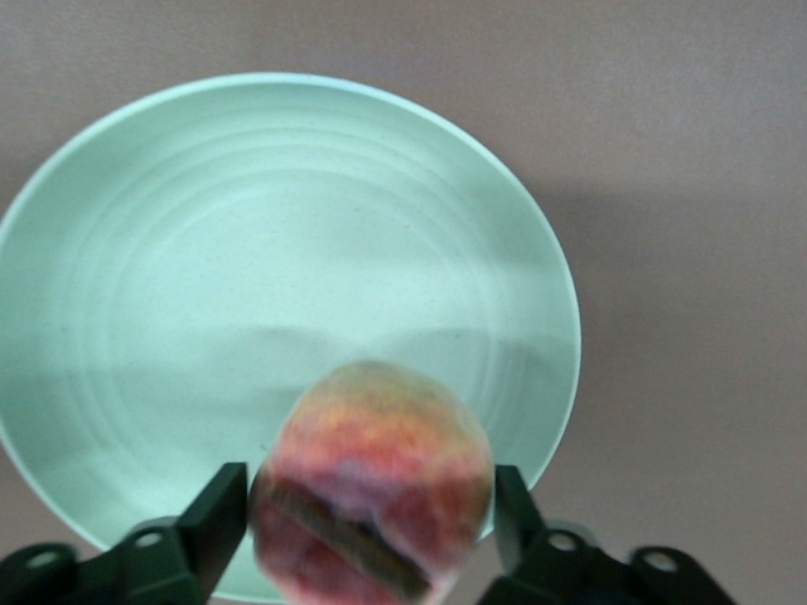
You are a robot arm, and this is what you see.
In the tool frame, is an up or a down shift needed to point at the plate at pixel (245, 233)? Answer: Up
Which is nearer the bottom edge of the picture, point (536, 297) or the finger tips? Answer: The finger tips
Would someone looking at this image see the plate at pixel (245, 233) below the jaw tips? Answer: No
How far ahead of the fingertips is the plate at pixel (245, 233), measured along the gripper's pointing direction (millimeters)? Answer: 31 mm
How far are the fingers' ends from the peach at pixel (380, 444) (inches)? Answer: 1.6 in
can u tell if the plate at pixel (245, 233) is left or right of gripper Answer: Left
